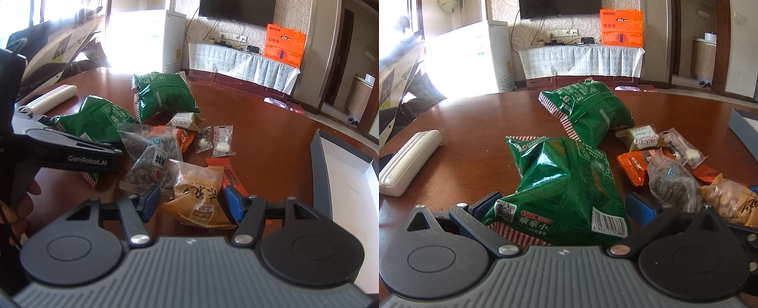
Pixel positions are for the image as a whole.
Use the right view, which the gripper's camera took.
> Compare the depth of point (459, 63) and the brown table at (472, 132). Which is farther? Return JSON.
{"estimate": "point (459, 63)"}
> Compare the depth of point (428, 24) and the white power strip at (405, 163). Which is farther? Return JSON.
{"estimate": "point (428, 24)"}
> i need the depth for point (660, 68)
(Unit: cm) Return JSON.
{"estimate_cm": 195.4}
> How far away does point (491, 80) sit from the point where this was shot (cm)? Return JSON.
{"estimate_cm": 170.6}
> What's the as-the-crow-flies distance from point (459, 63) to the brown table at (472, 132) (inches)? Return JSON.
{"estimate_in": 72.0}
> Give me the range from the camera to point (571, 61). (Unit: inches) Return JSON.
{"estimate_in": 67.9}
